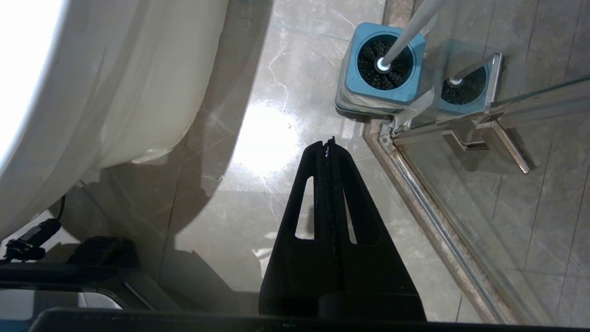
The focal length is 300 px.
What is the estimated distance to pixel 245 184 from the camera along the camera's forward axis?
1.887 ft

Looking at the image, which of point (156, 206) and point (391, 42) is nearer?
point (391, 42)

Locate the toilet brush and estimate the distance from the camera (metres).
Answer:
(405, 34), 0.351 metres

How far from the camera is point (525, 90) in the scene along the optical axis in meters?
0.228

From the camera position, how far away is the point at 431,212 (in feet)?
1.783

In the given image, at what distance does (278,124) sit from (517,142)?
1.302 ft

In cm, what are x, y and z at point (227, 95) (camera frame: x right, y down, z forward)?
(-13.4, -14.0, 57.8)

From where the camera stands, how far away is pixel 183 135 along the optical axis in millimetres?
573

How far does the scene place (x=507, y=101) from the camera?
0.798 ft

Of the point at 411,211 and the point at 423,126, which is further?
the point at 411,211

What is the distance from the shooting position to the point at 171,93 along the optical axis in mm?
425

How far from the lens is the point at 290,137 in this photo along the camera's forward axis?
578 millimetres

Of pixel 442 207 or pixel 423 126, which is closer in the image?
pixel 423 126

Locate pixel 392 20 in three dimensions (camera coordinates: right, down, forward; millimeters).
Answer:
(182, -284, 575)

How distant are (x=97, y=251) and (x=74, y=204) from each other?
168mm

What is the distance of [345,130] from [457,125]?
0.280m

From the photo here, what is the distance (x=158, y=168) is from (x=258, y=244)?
239 millimetres

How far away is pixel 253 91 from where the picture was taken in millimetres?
580
